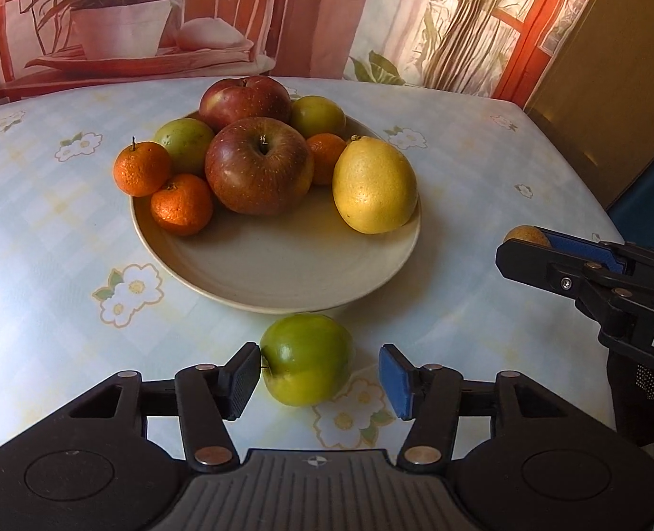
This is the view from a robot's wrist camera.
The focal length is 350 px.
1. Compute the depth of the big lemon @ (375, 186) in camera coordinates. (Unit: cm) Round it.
Around 21 cm.
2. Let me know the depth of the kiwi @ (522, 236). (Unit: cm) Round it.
Around 16 cm.
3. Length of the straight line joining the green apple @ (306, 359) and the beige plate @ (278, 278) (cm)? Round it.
Around 7 cm.
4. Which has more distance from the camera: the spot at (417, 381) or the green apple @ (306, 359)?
The green apple @ (306, 359).
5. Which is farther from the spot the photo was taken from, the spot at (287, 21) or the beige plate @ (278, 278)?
The spot at (287, 21).
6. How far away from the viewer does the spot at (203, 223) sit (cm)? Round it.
Around 21 cm.
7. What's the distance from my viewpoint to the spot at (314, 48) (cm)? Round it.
Around 45 cm.
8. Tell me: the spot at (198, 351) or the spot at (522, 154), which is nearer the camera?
The spot at (198, 351).
